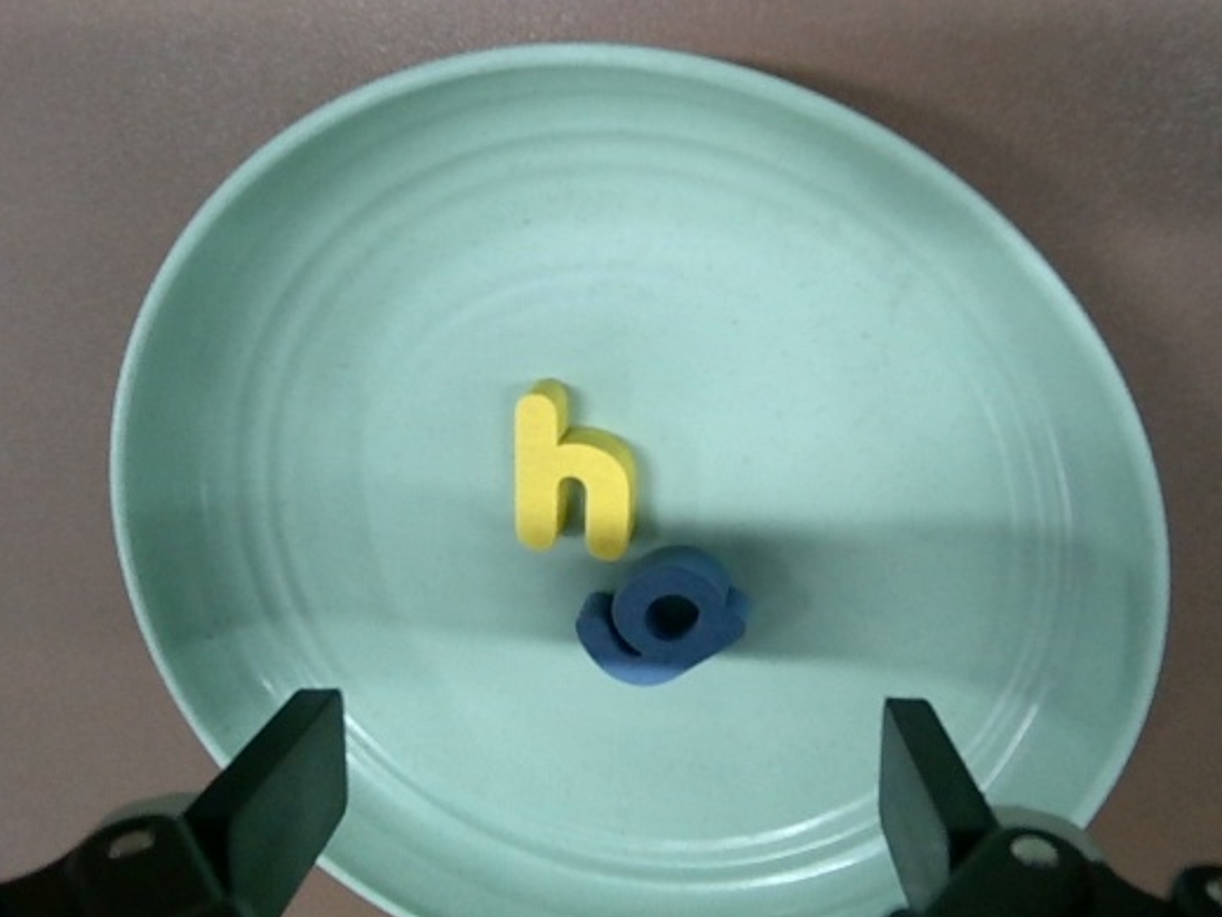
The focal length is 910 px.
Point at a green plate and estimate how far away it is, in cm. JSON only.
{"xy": [865, 400], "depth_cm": 17.2}
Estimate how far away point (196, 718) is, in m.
0.197
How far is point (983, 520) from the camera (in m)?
0.173
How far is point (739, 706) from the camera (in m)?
0.200
